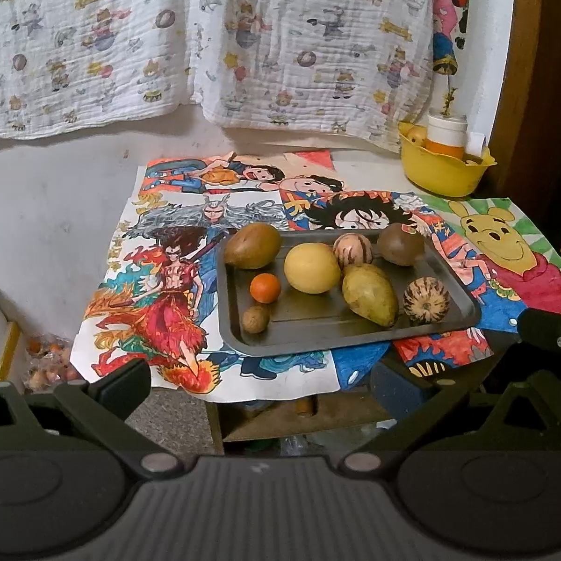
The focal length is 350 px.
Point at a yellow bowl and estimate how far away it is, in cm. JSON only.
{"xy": [445, 171], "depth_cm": 54.9}
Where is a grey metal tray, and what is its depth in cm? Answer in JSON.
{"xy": [351, 334], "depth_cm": 34.7}
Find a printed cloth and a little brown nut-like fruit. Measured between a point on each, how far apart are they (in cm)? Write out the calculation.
Printed cloth: pixel (188, 47), depth ~ 51.3 cm
Little brown nut-like fruit: pixel (255, 319), depth ~ 33.6 cm
Offset across the image ~ 47.2 cm
Depth offset = 51.3 - 33.6 = 17.7 cm
Distance = sqrt(offset across the image**2 + depth offset**2) = sqrt(47.2**2 + 17.7**2) = 50.4 cm
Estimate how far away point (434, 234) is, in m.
0.494
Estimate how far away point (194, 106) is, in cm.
60.6
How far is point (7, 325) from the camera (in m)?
0.891
